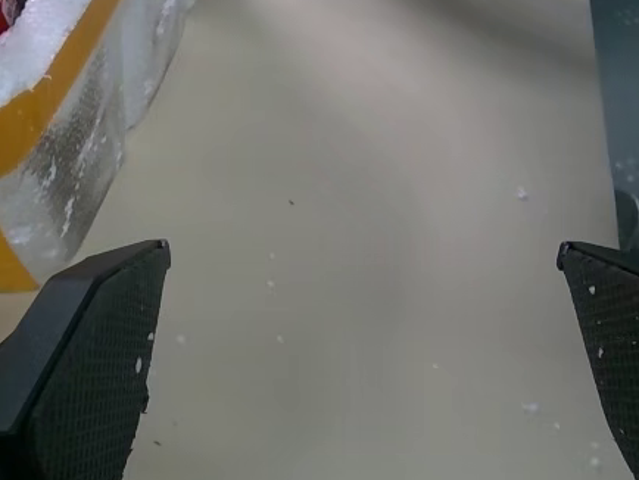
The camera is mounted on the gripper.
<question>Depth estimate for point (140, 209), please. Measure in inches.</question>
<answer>8.6in</answer>
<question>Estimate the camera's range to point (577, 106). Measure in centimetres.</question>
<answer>31.1cm</answer>
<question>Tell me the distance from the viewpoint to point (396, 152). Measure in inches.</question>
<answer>10.4in</answer>
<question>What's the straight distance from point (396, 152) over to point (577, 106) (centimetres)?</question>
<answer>11.9cm</answer>
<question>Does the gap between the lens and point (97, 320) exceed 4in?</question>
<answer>nope</answer>
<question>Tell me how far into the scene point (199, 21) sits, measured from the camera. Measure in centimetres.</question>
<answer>28.3cm</answer>
